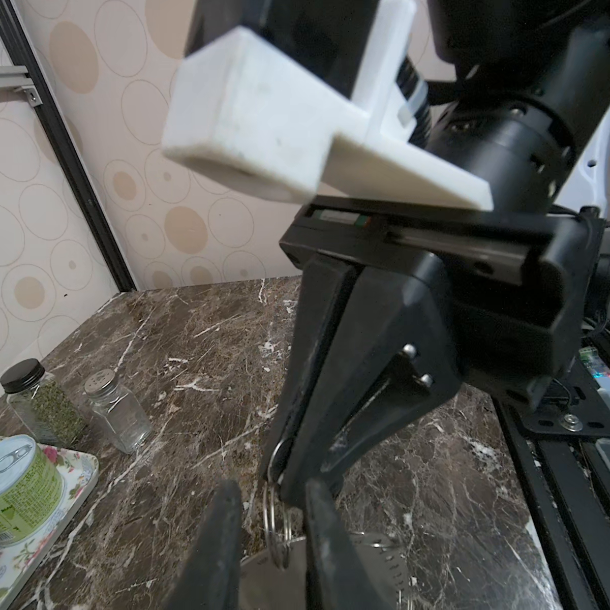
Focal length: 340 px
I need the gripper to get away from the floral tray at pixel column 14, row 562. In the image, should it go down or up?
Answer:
Up.
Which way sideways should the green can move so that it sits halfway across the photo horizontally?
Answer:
Right.
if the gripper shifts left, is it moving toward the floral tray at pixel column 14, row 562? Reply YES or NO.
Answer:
YES.
